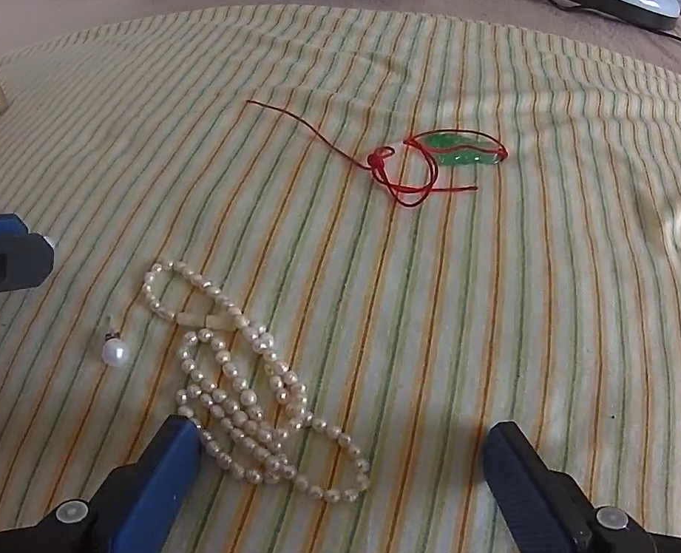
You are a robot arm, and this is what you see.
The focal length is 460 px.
Measured from the camera, the farther of point (205, 417) and point (535, 7) is point (535, 7).
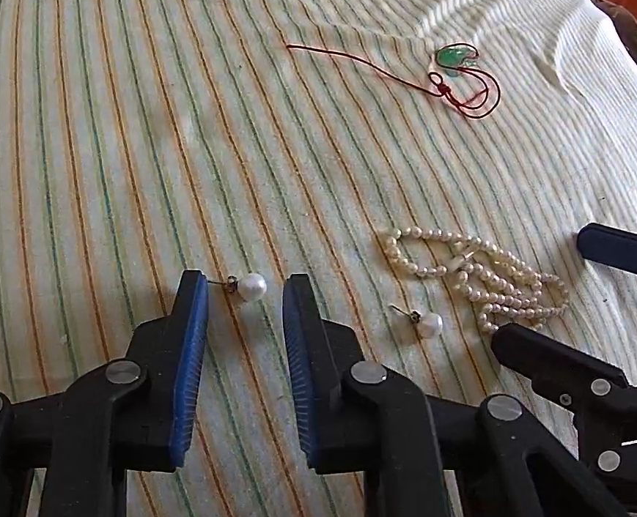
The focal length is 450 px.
Measured from the camera, the farther of point (4, 276) and point (462, 266) is point (462, 266).
